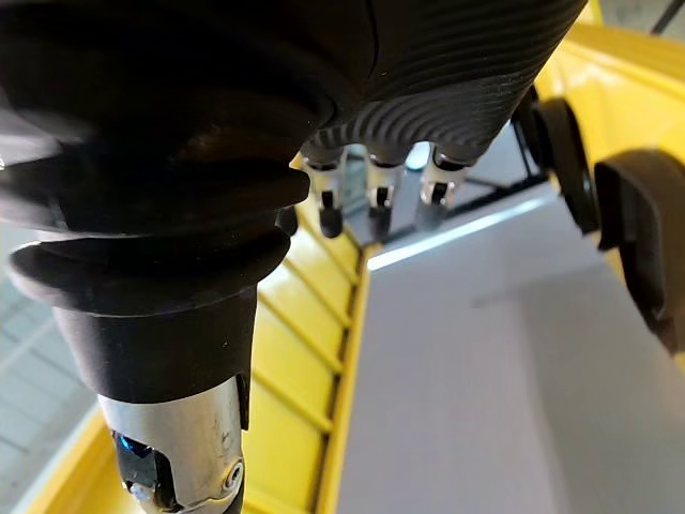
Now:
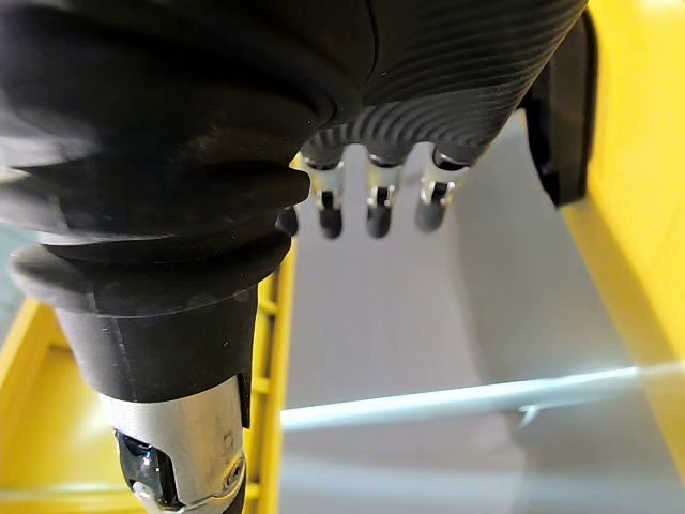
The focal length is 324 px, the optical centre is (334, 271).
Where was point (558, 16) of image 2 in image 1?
on the gripper
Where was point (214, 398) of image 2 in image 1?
on the gripper
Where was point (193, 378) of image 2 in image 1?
on the gripper
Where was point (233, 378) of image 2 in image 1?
on the gripper
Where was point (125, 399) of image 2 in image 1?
on the gripper
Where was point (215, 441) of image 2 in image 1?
on the gripper
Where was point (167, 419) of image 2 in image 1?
on the gripper
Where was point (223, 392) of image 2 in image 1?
on the gripper
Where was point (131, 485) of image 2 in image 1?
on the gripper
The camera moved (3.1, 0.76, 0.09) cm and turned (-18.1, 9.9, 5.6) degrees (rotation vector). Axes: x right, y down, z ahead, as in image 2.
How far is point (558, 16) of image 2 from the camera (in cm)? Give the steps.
In image 1: it moves with the camera, so can't triangulate
Depth by eye ≈ 6.5 cm
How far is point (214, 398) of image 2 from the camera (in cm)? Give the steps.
In image 1: it moves with the camera, so can't triangulate
Depth by eye ≈ 7.6 cm
